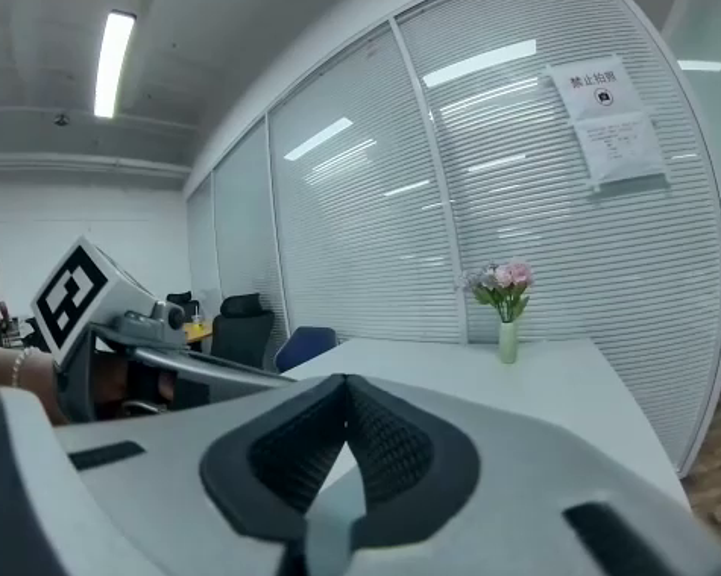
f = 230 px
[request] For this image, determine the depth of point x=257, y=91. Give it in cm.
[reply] 138.8 cm.
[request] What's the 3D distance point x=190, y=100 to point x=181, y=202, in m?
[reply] 1.422 m.
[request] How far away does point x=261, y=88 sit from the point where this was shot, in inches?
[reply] 53.3 in.
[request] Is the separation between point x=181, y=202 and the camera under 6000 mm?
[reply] Yep.
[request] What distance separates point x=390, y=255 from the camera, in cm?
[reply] 100.5 cm.
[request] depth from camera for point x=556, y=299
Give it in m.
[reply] 0.661 m.
